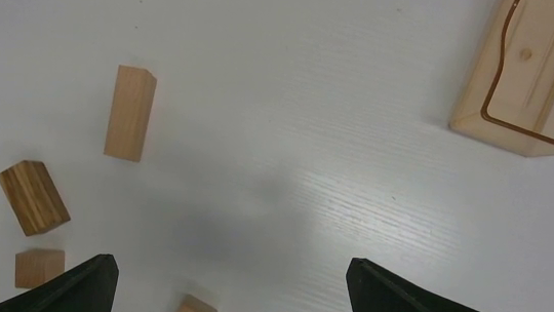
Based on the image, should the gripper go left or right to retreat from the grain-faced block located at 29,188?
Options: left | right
right
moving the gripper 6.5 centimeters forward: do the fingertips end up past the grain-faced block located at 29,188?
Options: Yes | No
No
